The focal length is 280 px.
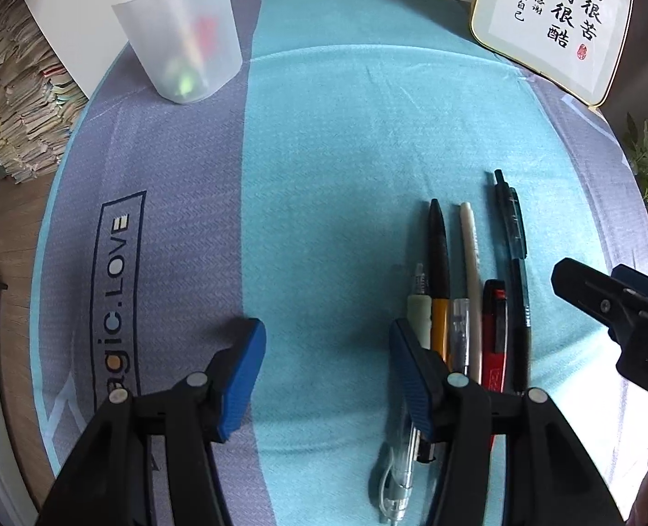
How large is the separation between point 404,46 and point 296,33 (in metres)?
0.094

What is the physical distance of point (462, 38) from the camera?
19.2 centimetres

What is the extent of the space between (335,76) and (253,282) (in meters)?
0.152

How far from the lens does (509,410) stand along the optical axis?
6.3cm

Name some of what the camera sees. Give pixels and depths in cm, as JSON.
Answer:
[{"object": "table", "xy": [330, 138], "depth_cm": 15.4}]

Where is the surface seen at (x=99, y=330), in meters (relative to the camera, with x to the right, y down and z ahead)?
(-0.130, 0.040, 0.122)

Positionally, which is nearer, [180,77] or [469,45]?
[180,77]

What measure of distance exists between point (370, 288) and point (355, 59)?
173 millimetres

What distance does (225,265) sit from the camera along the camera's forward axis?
135 mm

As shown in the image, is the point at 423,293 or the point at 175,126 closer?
the point at 423,293

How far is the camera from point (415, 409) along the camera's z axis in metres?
0.079

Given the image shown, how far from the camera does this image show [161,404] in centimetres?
6.7

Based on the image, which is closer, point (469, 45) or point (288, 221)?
point (288, 221)

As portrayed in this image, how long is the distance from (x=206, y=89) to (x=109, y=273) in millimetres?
138

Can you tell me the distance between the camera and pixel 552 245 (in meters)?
0.138

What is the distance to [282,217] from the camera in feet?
0.463

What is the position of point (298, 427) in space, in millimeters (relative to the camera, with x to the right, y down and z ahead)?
(-12, 76, 114)

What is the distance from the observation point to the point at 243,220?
0.141 meters
